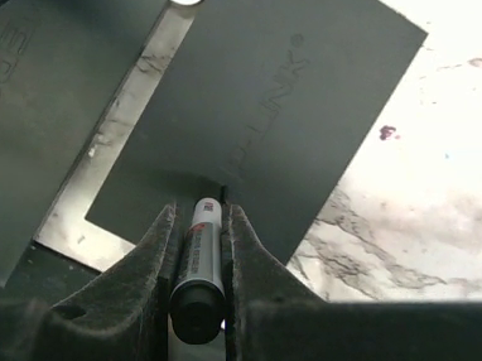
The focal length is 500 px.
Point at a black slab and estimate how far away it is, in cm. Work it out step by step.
Pixel: (284, 71)
Edge pixels: (168, 68), (343, 172)
Size in the image = √((343 - 168)² + (172 - 68)²) = 204 px
True size ≈ 9.7 cm
Depth = focal length · true size / size in the image = 500 · 9.7 / 204 = 23.8 cm
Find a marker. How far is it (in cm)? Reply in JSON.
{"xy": [197, 295], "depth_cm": 9.3}
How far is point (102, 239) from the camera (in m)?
0.26
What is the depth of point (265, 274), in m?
0.09
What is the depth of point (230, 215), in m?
0.14
